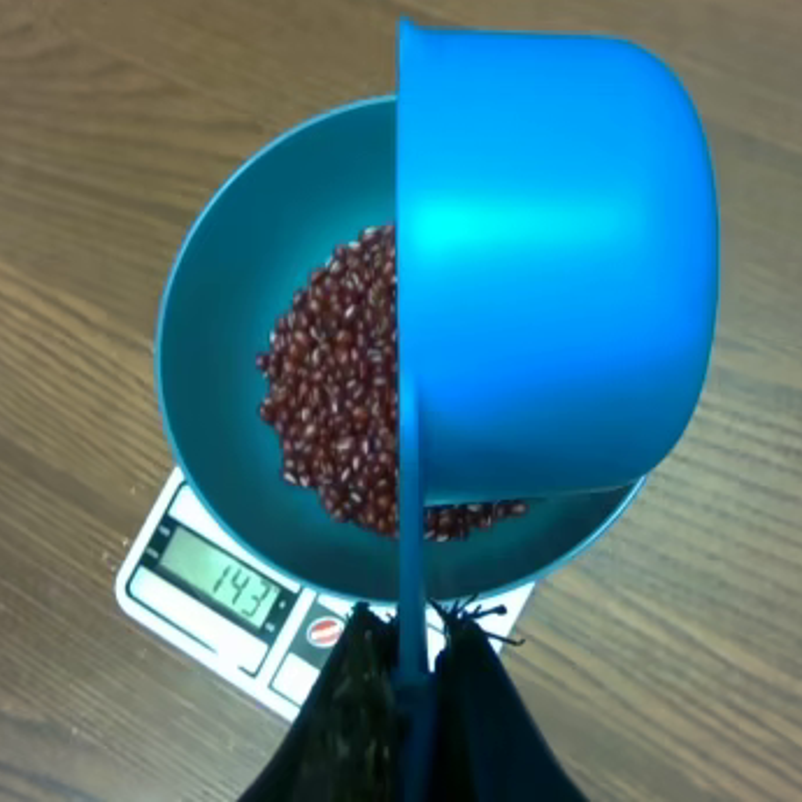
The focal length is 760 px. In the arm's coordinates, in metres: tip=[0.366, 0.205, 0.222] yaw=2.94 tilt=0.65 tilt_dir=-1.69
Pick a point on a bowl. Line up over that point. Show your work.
Bowl: pixel (310, 189)
Going straight down, the gripper lands at: (465, 591)
Offset right in the picture ≈ -0.057 m
Offset up in the picture ≈ 0.143 m
Picture right, in the arm's axes = (cos(yaw), sin(yaw)) = (cos(2.94), sin(2.94)) = (-0.980, 0.200)
Picture up, in the arm's axes = (-sin(yaw), cos(yaw)) = (-0.200, -0.980)
Move = offset right · picture right + offset up · picture up = -0.057 · (-0.980, 0.200) + 0.143 · (-0.200, -0.980) = (0.027, -0.152) m
New position = tip + move = (0.366, 0.205) + (0.027, -0.152) = (0.393, 0.053) m
Length of the move = √(0.027² + (-0.152)²) = 0.154 m
Lined up before the move (within 0.02 m)? 0.154 ≥ 0.02, so no
